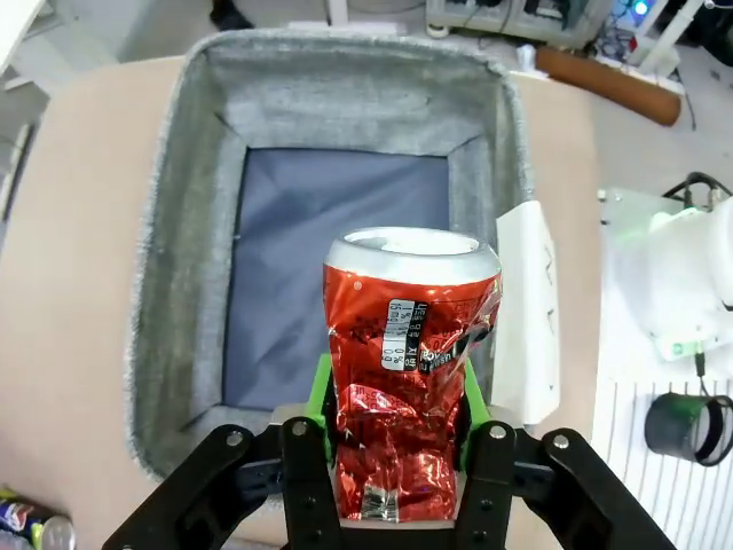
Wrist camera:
Query: what is distance of the red can located at (407,345) to the camera
Measure in meters.
Result: Around 0.100 m
Query: what is distance of the surface at (202,329) to the camera
Measure in meters.
Result: Around 0.283 m
Query: what is distance of the CAN basket located at (173,288) to the camera
Measure in meters.
Result: Around 0.245 m
Query: what is distance of the surface at (331,440) to the camera
Measure in meters.
Result: Around 0.114 m
Query: what is distance of the surface at (257,79) to the camera
Measure in meters.
Result: Around 0.276 m
Query: what is distance of the surface at (559,23) to the camera
Measure in meters.
Result: Around 1.169 m
Query: the depth at the surface at (254,440), in meters?
Result: Around 0.104 m
Query: The surface at (139,440) — depth, in meters?
Result: Around 0.192 m
